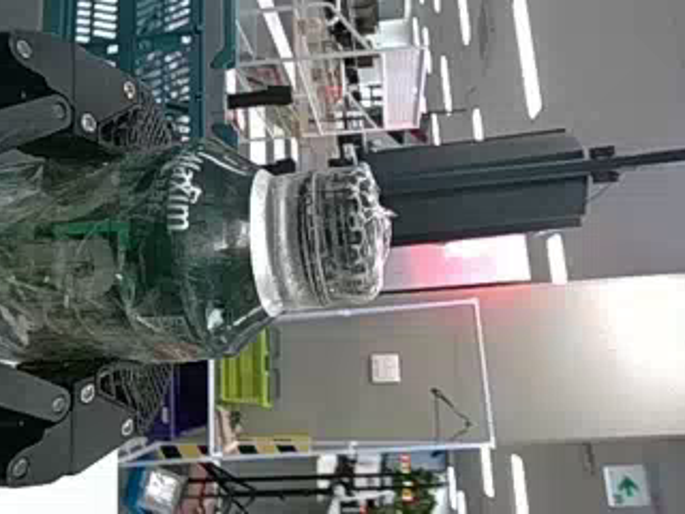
Prompt: Let me check the distance from the surface at [623, 146] to the surface at [506, 208].
Response: around 1.77m

Prompt: Distance of the surface at [604, 129] from the lens?
Response: around 2.98m

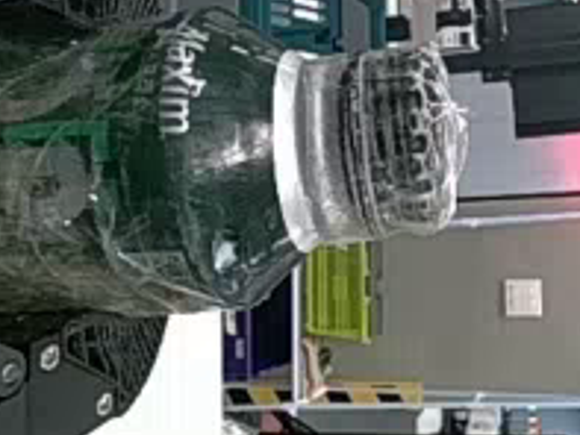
Prompt: Let me check the distance from the surface at [531, 336] to the surface at [560, 271].
Response: around 0.24m

Prompt: Distance of the surface at [531, 336] from the lens?
Response: around 2.08m

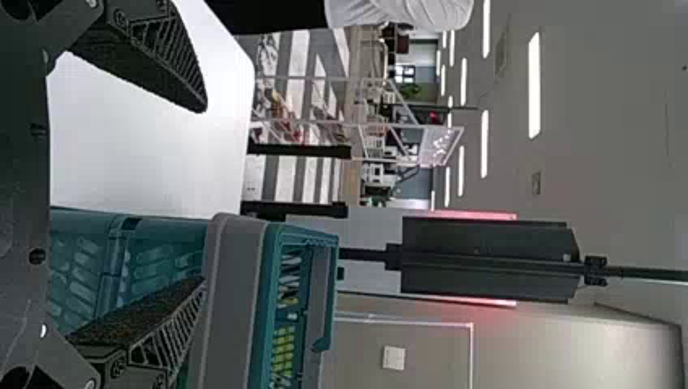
Prompt: Let me check the distance from the teal crate at pixel [236, 299] to the surface at [505, 44].
Response: around 5.93m

Prompt: Distance of the surface at [216, 51] from the lens?
Response: around 0.64m

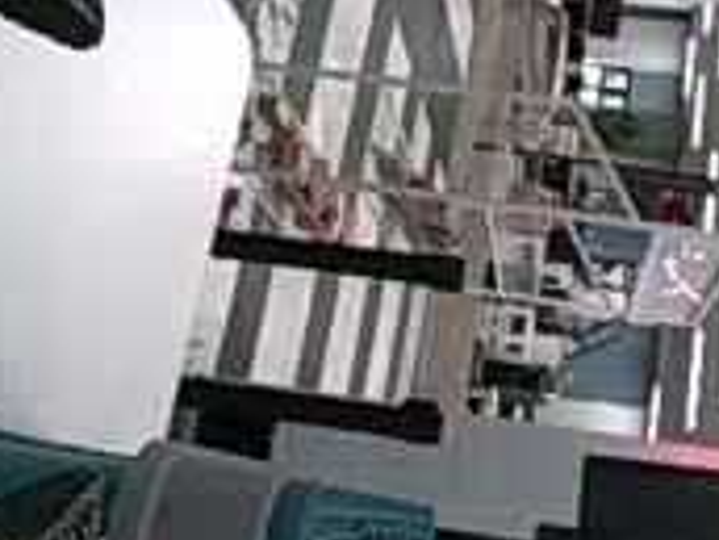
Prompt: Let me check the distance from the surface at [654, 261] to the surface at [177, 303].
Response: around 1.45m

Prompt: Distance of the surface at [286, 43] from the lens?
Response: around 3.10m

